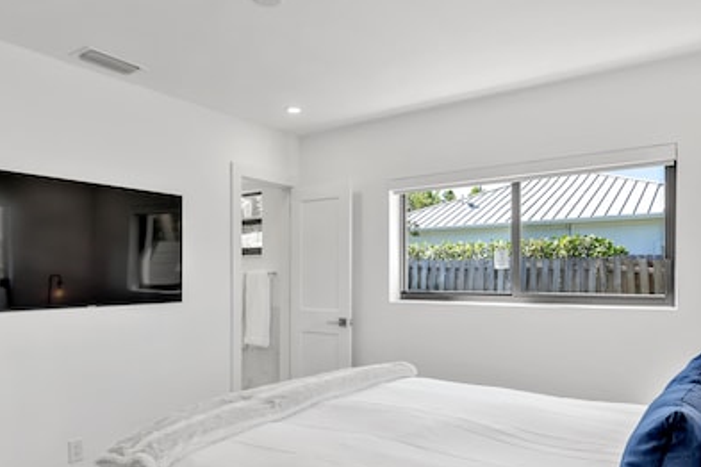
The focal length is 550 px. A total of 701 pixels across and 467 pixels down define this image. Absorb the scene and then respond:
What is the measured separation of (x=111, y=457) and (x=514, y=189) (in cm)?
310

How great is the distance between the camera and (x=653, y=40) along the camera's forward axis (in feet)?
9.66

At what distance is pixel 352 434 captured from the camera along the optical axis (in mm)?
1764

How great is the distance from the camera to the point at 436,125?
405 cm

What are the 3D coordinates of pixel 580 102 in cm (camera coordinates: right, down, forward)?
(142, -80, 348)

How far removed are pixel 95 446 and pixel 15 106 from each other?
1.98 metres

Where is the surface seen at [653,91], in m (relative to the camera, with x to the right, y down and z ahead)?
(1.74, -0.80, 3.24)

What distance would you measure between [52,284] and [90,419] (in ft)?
2.76

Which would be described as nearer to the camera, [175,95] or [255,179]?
[175,95]

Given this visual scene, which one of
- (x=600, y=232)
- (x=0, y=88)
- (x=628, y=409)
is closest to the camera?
(x=628, y=409)

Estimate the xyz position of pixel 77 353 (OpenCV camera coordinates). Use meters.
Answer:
(-1.59, 0.70, 3.10)

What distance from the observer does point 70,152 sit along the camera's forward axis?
314cm

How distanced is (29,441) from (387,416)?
2121 millimetres

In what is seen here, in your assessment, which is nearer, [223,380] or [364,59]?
[364,59]

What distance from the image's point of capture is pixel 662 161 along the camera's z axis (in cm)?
320

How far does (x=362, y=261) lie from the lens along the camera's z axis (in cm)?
431

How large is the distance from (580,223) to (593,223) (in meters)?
0.07

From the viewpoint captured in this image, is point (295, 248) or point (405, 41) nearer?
point (405, 41)

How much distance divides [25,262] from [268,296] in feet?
7.50

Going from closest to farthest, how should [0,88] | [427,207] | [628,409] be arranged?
[628,409]
[0,88]
[427,207]

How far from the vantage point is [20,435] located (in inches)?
111

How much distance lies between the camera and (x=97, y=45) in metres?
2.93

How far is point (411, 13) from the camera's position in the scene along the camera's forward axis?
2632 millimetres
